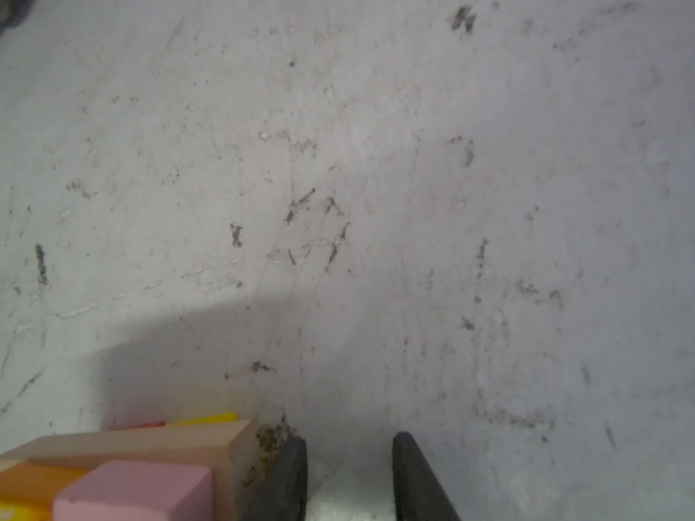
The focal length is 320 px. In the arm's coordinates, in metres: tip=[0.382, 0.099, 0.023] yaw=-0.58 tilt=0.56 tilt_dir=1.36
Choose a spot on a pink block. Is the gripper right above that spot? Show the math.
Pink block: pixel (134, 510)
Spot straight below the gripper: (347, 440)
Gap right in the picture: about -0.034 m
Gap up in the picture: about 0.003 m
Picture right, in the arm's axes = (cos(yaw), sin(yaw)) = (cos(-0.58), sin(-0.58)) = (0.836, -0.548)
Picture up, in the arm's axes = (-sin(yaw), cos(yaw)) = (0.548, 0.836)
Move = gap right * picture right + gap up * picture up = -0.034 * (0.836, -0.548) + 0.003 * (0.548, 0.836) = (-0.027, 0.021) m
Target = tip + move = (0.382, 0.099) + (-0.027, 0.021) = (0.355, 0.120) m
Length of the move = sqrt((-0.027)^2 + 0.021^2) = 0.034 m
Lined up (within 0.02 m)? 0.034 >= 0.02, so no
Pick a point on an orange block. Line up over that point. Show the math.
Orange block: pixel (3, 509)
Spot straight below the gripper: (347, 440)
Gap right in the picture: about -0.070 m
Gap up in the picture: about -0.001 m
Picture right, in the arm's axes = (cos(yaw), sin(yaw)) = (cos(-0.58), sin(-0.58)) = (0.836, -0.548)
Picture up, in the arm's axes = (-sin(yaw), cos(yaw)) = (0.548, 0.836)
Move = gap right * picture right + gap up * picture up = -0.070 * (0.836, -0.548) + (-0.001) * (0.548, 0.836) = (-0.059, 0.038) m
Target = tip + move = (0.382, 0.099) + (-0.059, 0.038) = (0.323, 0.137) m
Length of the move = sqrt((-0.059)^2 + 0.038^2) = 0.070 m
Lined up before moving (within 0.02 m)? 0.070 >= 0.02, so no
